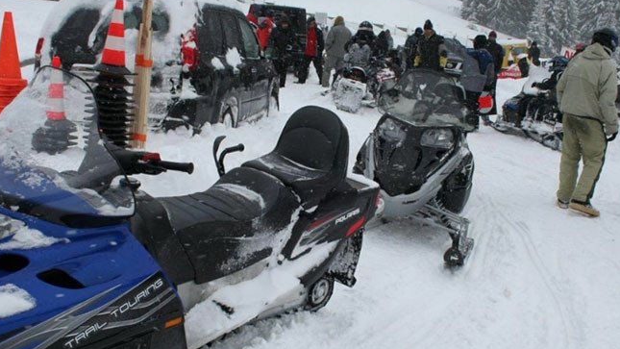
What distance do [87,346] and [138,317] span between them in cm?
23

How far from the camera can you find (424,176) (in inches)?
211

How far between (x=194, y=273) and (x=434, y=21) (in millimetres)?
58115

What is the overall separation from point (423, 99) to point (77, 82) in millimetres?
4129

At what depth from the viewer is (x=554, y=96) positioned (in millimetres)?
11214

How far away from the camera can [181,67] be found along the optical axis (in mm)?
6749

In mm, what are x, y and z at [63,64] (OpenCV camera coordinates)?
(-2667, -1189, 6507)

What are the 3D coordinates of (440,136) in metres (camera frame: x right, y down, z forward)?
(1.26, -0.37, 5.70)

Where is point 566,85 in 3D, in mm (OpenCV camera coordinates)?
(3009, -1048, 6901)

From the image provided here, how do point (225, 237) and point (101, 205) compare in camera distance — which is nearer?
point (101, 205)

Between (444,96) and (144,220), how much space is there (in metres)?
4.15

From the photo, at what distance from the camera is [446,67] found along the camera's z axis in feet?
40.0

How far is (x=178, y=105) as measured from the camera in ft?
22.1

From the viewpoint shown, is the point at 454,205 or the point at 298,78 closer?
the point at 454,205

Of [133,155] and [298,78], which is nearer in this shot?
[133,155]

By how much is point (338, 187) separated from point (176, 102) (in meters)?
3.62

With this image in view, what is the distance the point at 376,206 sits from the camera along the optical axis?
13.1 feet

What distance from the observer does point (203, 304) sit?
2859 mm

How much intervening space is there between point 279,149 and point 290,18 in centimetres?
1548

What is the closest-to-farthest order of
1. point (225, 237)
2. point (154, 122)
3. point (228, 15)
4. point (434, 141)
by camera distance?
point (225, 237), point (434, 141), point (154, 122), point (228, 15)

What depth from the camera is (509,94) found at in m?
18.1

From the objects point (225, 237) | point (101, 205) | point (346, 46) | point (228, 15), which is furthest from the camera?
point (346, 46)

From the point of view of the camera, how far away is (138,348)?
7.88 feet
